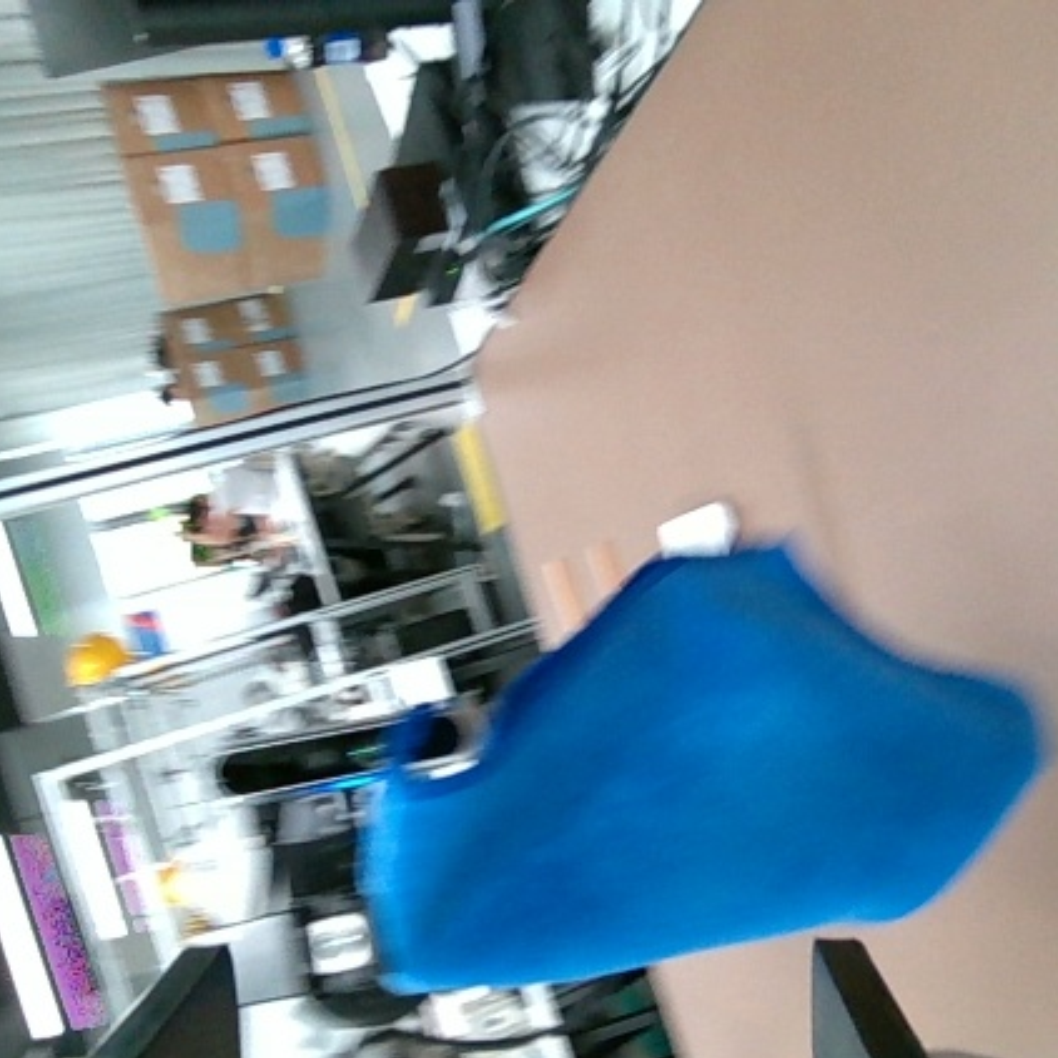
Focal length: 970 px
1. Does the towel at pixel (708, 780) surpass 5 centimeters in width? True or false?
true
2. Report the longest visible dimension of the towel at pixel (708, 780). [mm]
roughly 186 millimeters
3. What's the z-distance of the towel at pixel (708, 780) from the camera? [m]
roughly 0.242 meters
